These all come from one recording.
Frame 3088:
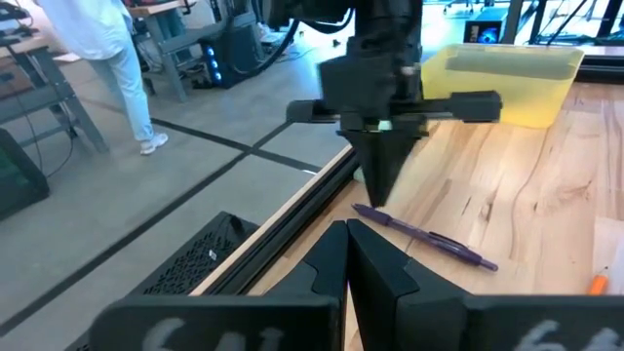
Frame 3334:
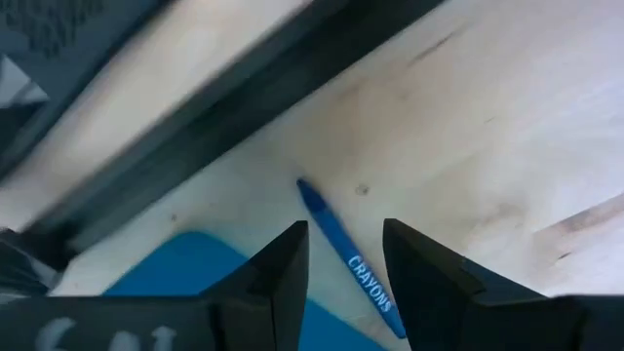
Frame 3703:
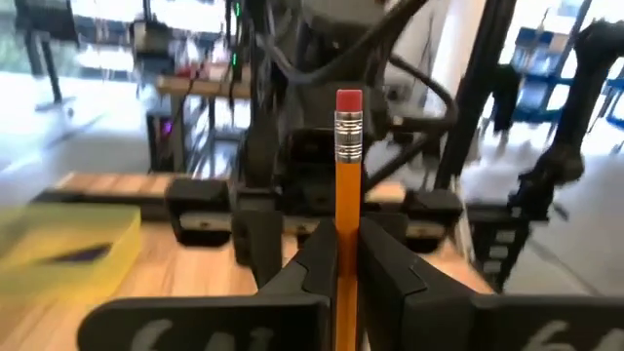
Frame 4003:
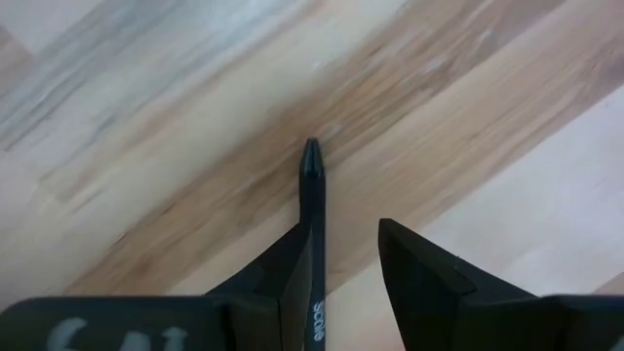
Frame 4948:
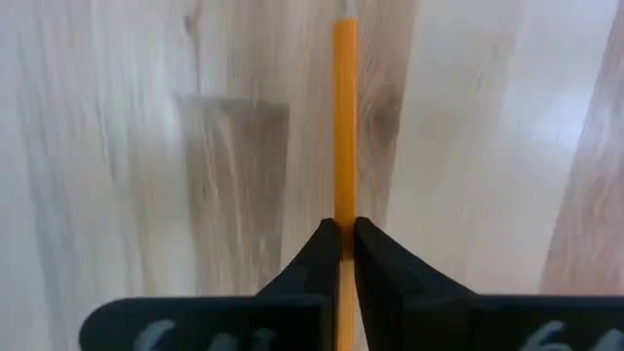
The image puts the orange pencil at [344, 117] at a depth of 10.4cm.
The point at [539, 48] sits 12.5cm from the camera.
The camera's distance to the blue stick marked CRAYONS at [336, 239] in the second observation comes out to 12.0cm.
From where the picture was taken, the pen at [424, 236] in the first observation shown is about 28.3cm away.
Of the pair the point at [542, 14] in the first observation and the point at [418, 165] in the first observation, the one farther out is the point at [542, 14] in the first observation.
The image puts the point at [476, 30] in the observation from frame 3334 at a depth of 9.2cm.
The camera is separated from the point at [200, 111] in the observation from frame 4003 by 10.9cm.
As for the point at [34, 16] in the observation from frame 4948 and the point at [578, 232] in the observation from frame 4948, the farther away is the point at [578, 232] in the observation from frame 4948.
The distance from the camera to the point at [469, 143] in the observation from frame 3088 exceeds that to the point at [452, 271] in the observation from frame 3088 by 14.5cm.
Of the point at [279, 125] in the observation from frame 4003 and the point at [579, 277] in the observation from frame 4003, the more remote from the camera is the point at [579, 277] in the observation from frame 4003.
